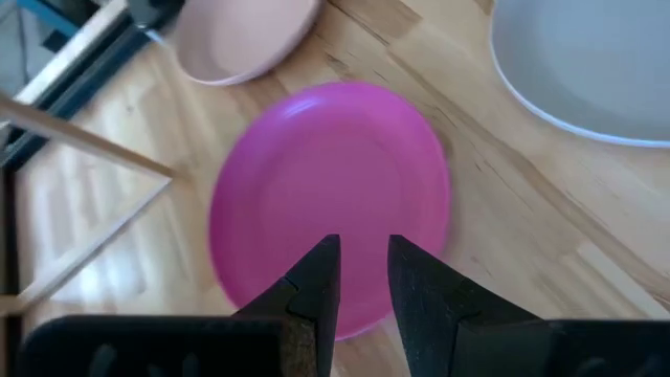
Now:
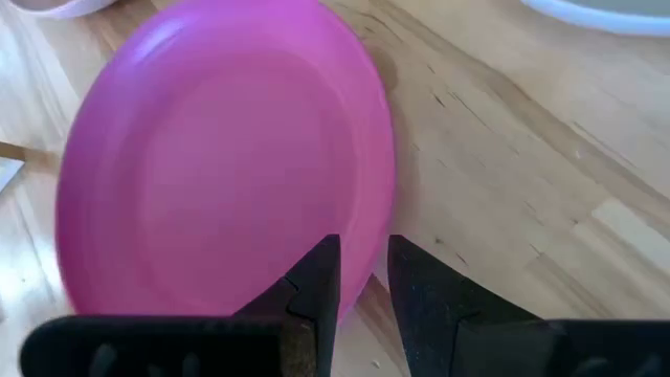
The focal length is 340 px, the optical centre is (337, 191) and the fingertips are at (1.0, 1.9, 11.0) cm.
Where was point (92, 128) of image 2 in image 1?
[238, 163]
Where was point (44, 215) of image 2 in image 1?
[185, 219]
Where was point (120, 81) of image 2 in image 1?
[261, 135]
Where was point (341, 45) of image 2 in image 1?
[416, 125]
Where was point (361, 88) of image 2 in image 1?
[428, 156]
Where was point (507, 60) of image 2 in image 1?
[525, 146]
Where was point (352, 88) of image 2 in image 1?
[422, 155]
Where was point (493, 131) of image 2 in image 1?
[513, 191]
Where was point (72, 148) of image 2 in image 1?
[225, 174]
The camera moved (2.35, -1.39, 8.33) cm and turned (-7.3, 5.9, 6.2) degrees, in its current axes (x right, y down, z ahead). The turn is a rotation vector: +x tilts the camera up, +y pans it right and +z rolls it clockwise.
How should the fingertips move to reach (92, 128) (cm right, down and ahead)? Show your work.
Same point in image 1: (238, 163)
Lens distortion: small
With the camera's turn undone = (238, 163) rotated by (7.3, -5.9, -6.2) degrees = (192, 130)
Disparity in x = 192 − 92 = 100 px
Pixels from centre = 192 − 337 = -145 px
Depth = (focal length × move right − pixels from centre × move ahead) / disparity = (340 × 2.35 − (-145) × 8.33) / 100 = (799 − (-1207.85)) / 100 = 2006.85 / 100 = 20.1 cm
Right of the camera ≈ -14.7 cm
Down from the camera ≈ -3.8 cm
From the fingertips = (right, down, depth) − fingertips = (-14.7, -3.8, 20.1) − (1.0, 1.9, 11.0) = (-15.7, -5.7, 9.1) cm
Between the fingers? no
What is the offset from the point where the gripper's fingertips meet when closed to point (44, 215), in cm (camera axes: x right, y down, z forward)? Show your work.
Same point in image 1: (185, 219)
Lens distortion: small
With the camera's turn undone = (185, 219) rotated by (7.3, -5.9, -6.2) degrees = (144, 195)
Disparity in x = 144 − 44 = 100 px
Pixels from centre = 144 − 337 = -193 px
Depth = (focal length × move right − pixels from centre × move ahead) / disparity = (340 × 2.35 − (-193) × 8.33) / 100 = (799 − (-1607.69)) / 100 = 2406.69 / 100 = 24.1 cm
Right of the camera ≈ -21.1 cm
Down from the camera ≈ 1.7 cm
From the fingertips = (right, down, depth) − fingertips = (-21.1, 1.7, 24.1) − (1.0, 1.9, 11.0) = (-22.1, -0.2, 13.1) cm
Between the fingers? no
